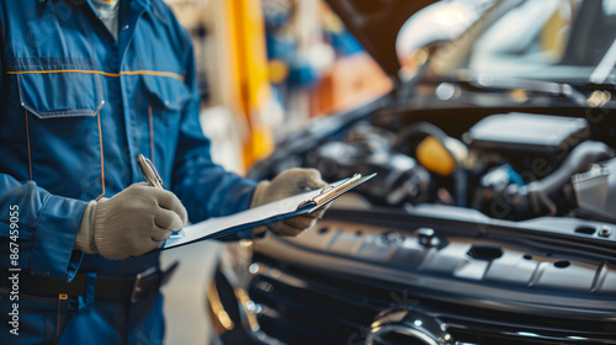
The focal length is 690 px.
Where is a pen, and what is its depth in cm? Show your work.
Location: (153, 181)
Opposite edges: (141, 154), (180, 237)
Span in the image = √((180 − 141)² + (237 − 154)²) = 92 px
Physical span ≈ 11.5 cm
Depth = focal length × physical span / span in the image = 690 × 11.5 / 92 = 86.2 cm
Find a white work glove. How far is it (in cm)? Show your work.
Location: (129, 222)
Opposite edges: (77, 239), (182, 206)
Span in the image = √((182 − 77)² + (239 − 206)²) = 110 px
Physical span ≈ 13.2 cm
Depth = focal length × physical span / span in the image = 690 × 13.2 / 110 = 82.8 cm
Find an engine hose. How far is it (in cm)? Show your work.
Location: (555, 182)
Opposite edges: (514, 212), (605, 144)
Span in the image = √((605 − 514)² + (212 − 144)²) = 114 px
Physical span ≈ 20.9 cm
Depth = focal length × physical span / span in the image = 690 × 20.9 / 114 = 126.5 cm
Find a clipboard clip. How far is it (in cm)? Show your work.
Location: (334, 190)
Opposite edges: (297, 208), (375, 174)
Span in the image = √((375 − 297)² + (208 − 174)²) = 85 px
Physical span ≈ 10.9 cm
Depth = focal length × physical span / span in the image = 690 × 10.9 / 85 = 88.5 cm
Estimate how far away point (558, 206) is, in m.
1.22
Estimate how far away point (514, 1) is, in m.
1.77
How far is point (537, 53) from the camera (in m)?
1.79
